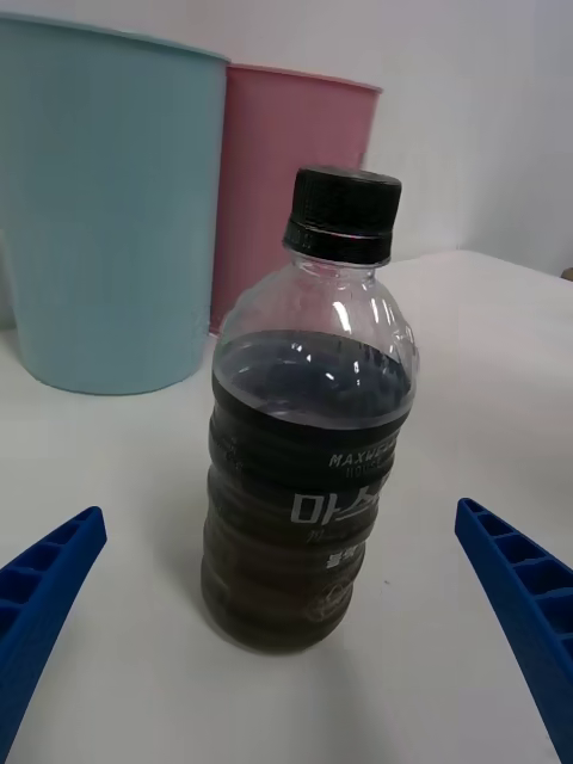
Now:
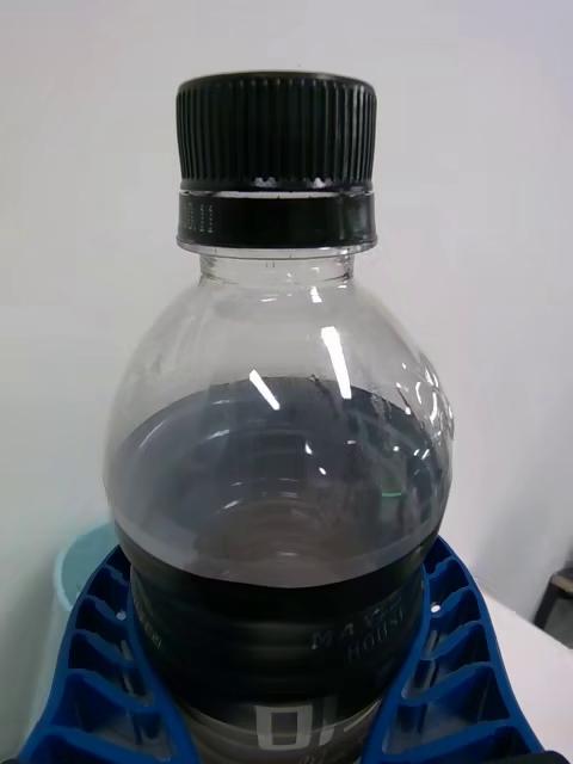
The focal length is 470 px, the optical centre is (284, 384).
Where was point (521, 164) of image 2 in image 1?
out of view
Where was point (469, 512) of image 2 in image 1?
[464, 152]
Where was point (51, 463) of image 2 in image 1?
out of view
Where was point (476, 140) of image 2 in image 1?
out of view
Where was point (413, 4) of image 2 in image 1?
out of view
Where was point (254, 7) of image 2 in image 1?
out of view
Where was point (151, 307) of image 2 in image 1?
out of view
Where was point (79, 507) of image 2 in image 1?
out of view
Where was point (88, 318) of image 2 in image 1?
out of view
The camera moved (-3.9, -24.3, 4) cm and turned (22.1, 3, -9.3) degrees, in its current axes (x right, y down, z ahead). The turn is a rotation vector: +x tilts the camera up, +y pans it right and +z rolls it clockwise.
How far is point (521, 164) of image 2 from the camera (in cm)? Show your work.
Same point in image 1: out of view, so can't triangulate
Depth ~ 56.6 cm
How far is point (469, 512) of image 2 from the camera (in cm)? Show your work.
Same point in image 1: (464, 152)
Lens distortion: small
Corrected for the turn = (464, 152) rotated by (-22.1, -3, 9.3) degrees = (439, 377)
Parallax in y = 377 - 512 = -135 px
Pixels from centre = 377 - 384 = -7 px
Depth = (focal length * move down - pixels from centre * move ahead) / parallax = (470 * (-24.3) - (-7) * 4) / (-135) = (-11421 - (-28)) / (-135) = -11393 / (-135) = 84.4 cm
